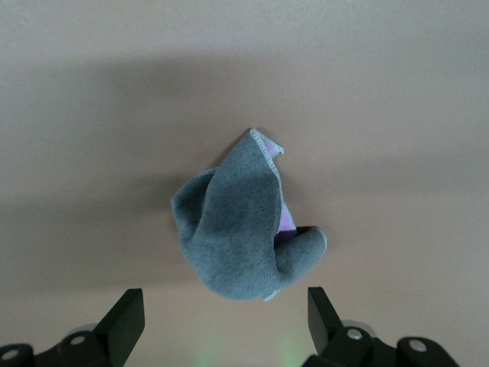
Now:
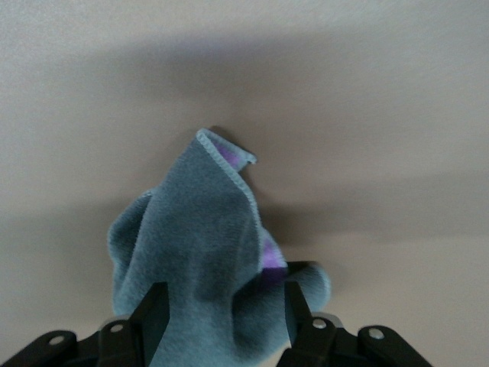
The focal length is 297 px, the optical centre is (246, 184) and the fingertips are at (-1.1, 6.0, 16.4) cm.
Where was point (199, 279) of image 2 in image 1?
[252, 229]
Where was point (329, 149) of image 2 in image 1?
[332, 143]
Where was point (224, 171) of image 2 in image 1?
[264, 158]
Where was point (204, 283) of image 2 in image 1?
[255, 231]
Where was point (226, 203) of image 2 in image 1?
[265, 180]
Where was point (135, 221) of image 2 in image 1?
[194, 192]
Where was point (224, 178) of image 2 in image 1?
[263, 163]
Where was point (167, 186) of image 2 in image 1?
[229, 166]
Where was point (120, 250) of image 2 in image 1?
[185, 213]
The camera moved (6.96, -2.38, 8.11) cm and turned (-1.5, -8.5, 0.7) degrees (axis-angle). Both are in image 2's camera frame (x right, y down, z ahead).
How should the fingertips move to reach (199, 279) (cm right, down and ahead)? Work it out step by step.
In image 1: (252, 229)
Lens distortion: small
With the camera's turn undone = (252, 229) rotated by (1.5, 8.5, -0.7) degrees = (297, 221)
Shift in x = 297 - 199 = 98 px
Pixels from centre = 297 - 246 = 51 px
Depth = (focal length · move right - pixels from centre · move ahead) / shift = (297 · 6.96 - 51 · 8.11) / 98 = (2067.12 - 413.61) / 98 = 1653.51 / 98 = 16.9 cm
Right of the camera = (x - centre x) · depth / focal length = (199 - 246) · 16.9 / 297 = -2.7 cm
Down from the camera = (y - centre y) · depth / focal length = (279 - 184) · 16.9 / 297 = 5.4 cm
From the fingertips = (right, down, depth) - fingertips = (-2.7, 5.4, 16.9) - (-1.1, 6.0, 16.4) = (-1.6, -0.6, 0.5) cm
Would the fingertips close on that exact spot? maybe
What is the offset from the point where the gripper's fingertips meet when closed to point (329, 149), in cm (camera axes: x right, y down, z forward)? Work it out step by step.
In image 1: (332, 143)
Lens distortion: small
With the camera's turn undone = (332, 143) rotated by (1.5, 8.5, -0.7) degrees = (382, 131)
Shift in x = 382 - 329 = 53 px
Pixels from centre = 382 - 246 = 136 px
Depth = (focal length · move right - pixels from centre · move ahead) / shift = (297 · 6.96 - 136 · 8.11) / 53 = (2067.12 - 1102.96) / 53 = 964.16 / 53 = 18.2 cm
Right of the camera = (x - centre x) · depth / focal length = (329 - 246) · 18.2 / 297 = 5.1 cm
Down from the camera = (y - centre y) · depth / focal length = (149 - 184) · 18.2 / 297 = -2.1 cm
From the fingertips = (right, down, depth) - fingertips = (5.1, -2.1, 18.2) - (-1.1, 6.0, 16.4) = (6.2, -8.1, 1.8) cm
Would the fingertips close on that exact spot? no
